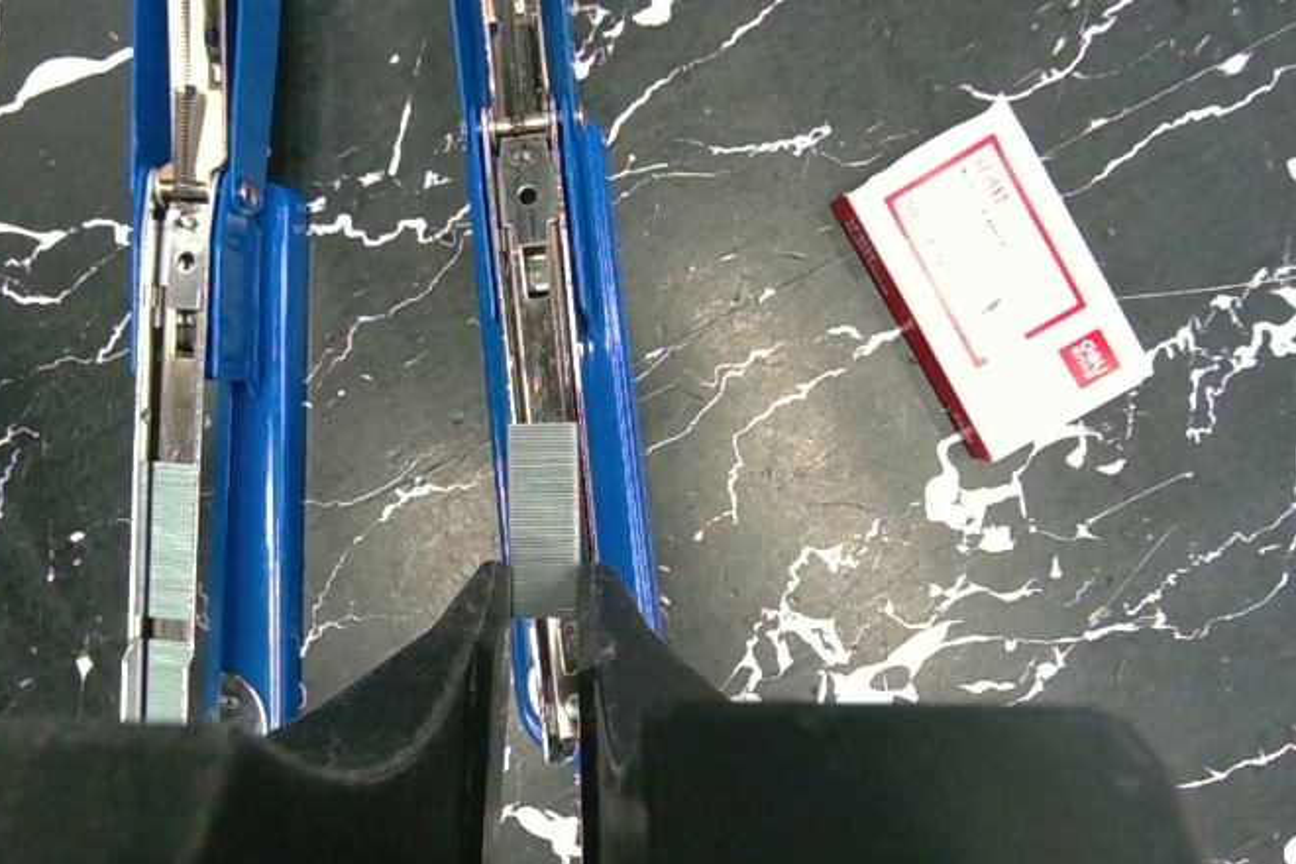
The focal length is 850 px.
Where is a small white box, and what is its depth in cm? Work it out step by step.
Pixel: (961, 230)
Edges: (917, 149), (1067, 421)
Span in pixels = sqrt((1067 - 917)^2 + (421 - 149)^2) = 311 px
True span ≈ 6.7 cm
Depth = focal length * true span / span in pixels = 850 * 6.7 / 311 = 18.3 cm
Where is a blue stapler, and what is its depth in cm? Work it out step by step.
Pixel: (222, 234)
Edges: (132, 364), (305, 366)
Span in pixels = sqrt((305 - 132)^2 + (366 - 364)^2) = 173 px
True span ≈ 3.8 cm
Depth = focal length * true span / span in pixels = 850 * 3.8 / 173 = 18.7 cm
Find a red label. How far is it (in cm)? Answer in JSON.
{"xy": [1088, 358], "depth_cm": 18.3}
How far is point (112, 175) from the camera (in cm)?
21.0
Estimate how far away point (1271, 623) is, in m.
0.20
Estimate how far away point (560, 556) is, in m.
0.15
